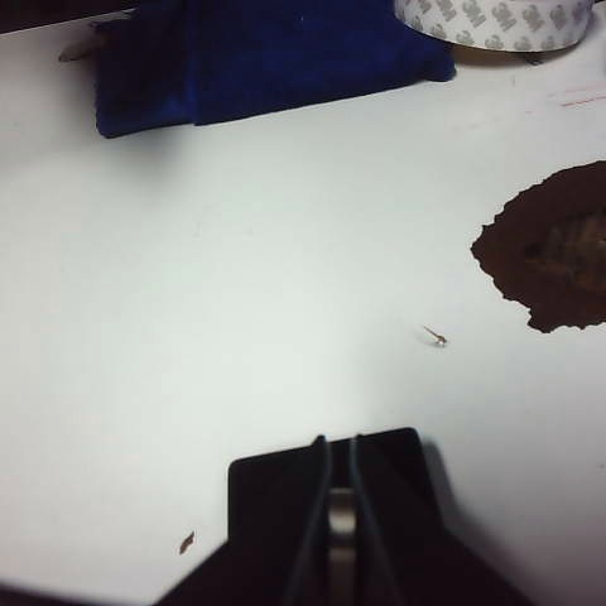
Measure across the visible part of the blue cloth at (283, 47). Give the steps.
Actual size: about 19.6 cm
Opposite edges: (97, 74), (411, 30)
Size in pixels = sqrt((411 - 97)^2 + (74 - 30)^2) = 317 px
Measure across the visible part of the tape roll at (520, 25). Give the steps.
Actual size: about 9.7 cm
Opposite edges: (409, 25), (586, 25)
Size in pixels = 586 - 409 = 177 px
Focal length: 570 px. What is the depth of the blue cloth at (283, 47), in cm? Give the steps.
Distance from the camera = focal length * actual size / size in pixels = 570 * 19.6 / 317 = 35.2 cm
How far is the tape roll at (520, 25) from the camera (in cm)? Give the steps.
Distance from the camera = focal length * actual size / size in pixels = 570 * 9.7 / 177 = 31.2 cm
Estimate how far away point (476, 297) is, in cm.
20.3
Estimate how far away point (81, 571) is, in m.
0.148
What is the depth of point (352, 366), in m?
0.186
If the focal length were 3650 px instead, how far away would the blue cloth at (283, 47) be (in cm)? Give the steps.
Distance from the camera = focal length * actual size / size in pixels = 3650 * 19.6 / 317 = 225.7 cm
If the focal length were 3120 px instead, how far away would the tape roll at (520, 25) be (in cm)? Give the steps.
Distance from the camera = focal length * actual size / size in pixels = 3120 * 9.7 / 177 = 171.0 cm
